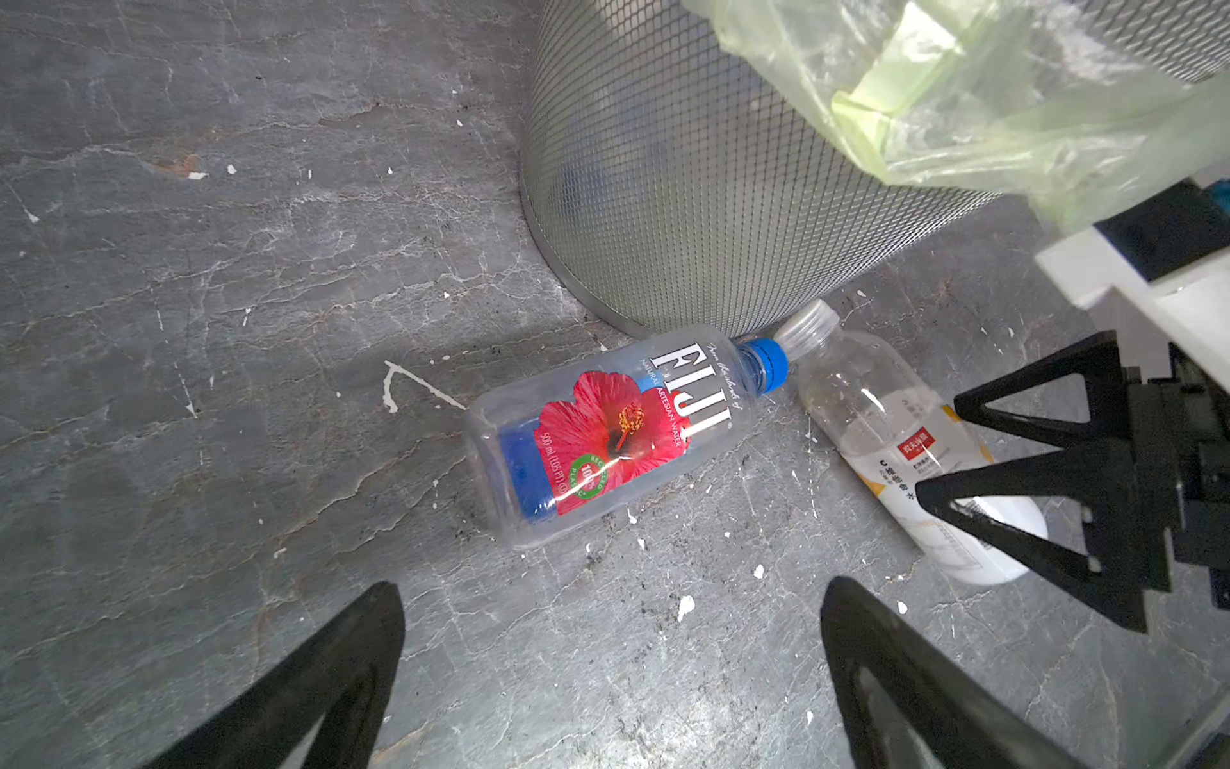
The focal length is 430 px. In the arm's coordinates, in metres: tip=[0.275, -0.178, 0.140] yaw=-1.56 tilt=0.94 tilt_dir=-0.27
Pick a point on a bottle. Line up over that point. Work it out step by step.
Bottle: pixel (899, 434)
Going straight down, the gripper lands at: (520, 594)
Error right in the image ≈ 0.218 m
Error up in the image ≈ 0.081 m
Image right, in the arm's axes = (cos(yaw), sin(yaw)) = (cos(-1.56), sin(-1.56)) = (0.011, -1.000)
Image up, in the arm's axes = (-sin(yaw), cos(yaw)) = (1.000, 0.011)
Move = error right × image right + error up × image up = 0.218 × (0.011, -1.000) + 0.081 × (1.000, 0.011) = (0.083, -0.217) m
New position = tip + move = (0.275, -0.178) + (0.083, -0.217) = (0.358, -0.395) m
Length of the move = √(0.083² + (-0.217)²) = 0.232 m
Lined up before moving (within 0.02 m)? 0.232 ≥ 0.02, so no
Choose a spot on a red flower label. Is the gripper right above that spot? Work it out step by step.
Red flower label: pixel (604, 439)
Going straight down, the gripper lands at: (520, 594)
Error right in the image ≈ 0.018 m
Error up in the image ≈ 0.054 m
Image right, in the arm's axes = (cos(yaw), sin(yaw)) = (cos(-1.56), sin(-1.56)) = (0.011, -1.000)
Image up, in the arm's axes = (-sin(yaw), cos(yaw)) = (1.000, 0.011)
Move = error right × image right + error up × image up = 0.018 × (0.011, -1.000) + 0.054 × (1.000, 0.011) = (0.054, -0.017) m
New position = tip + move = (0.275, -0.178) + (0.054, -0.017) = (0.329, -0.195) m
Length of the move = √(0.054² + (-0.017)²) = 0.057 m
Lined up (within 0.02 m)? 0.057 ≥ 0.02, so no
